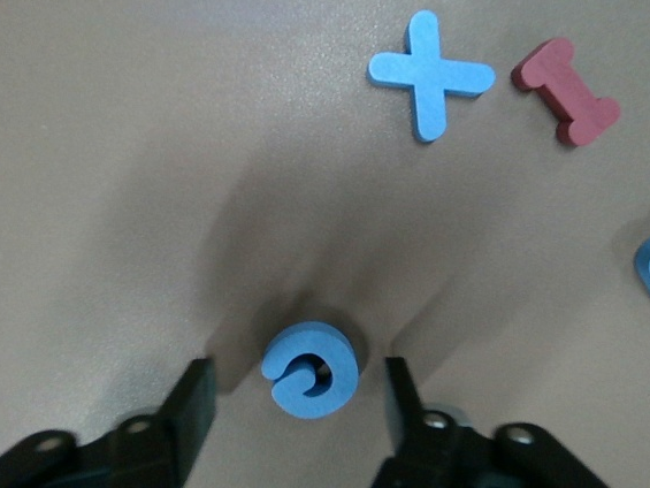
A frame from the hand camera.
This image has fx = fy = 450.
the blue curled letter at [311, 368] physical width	3.0 cm.
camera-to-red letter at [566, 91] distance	13.3 cm.
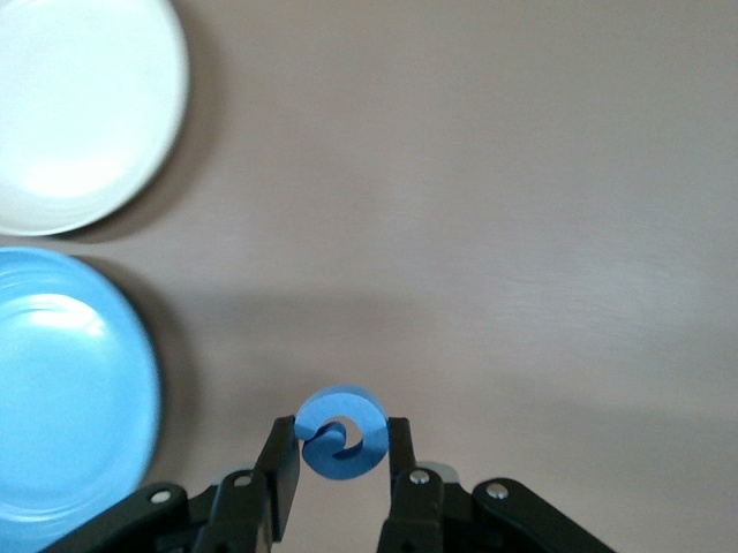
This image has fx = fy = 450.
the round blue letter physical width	2.9 cm.
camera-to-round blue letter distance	14.6 cm.
